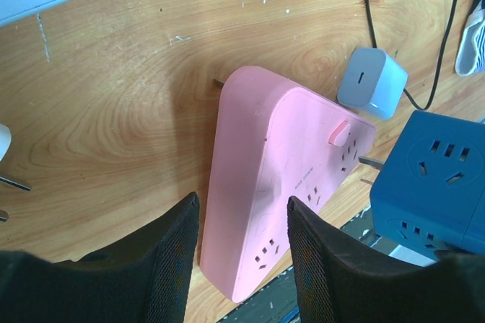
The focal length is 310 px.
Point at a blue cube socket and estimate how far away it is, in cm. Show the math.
Pixel: (455, 187)
Edges: (443, 249), (469, 122)
Apparent span = √((469 − 443)² + (249 − 122)²) = 130 px
Physical span ≈ 6.4 cm
Depth = focal length × physical span ÷ apparent span = 310 × 6.4 ÷ 130 = 15.3 cm
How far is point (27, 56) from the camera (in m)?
0.11
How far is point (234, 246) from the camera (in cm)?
16.2
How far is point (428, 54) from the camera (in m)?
0.30
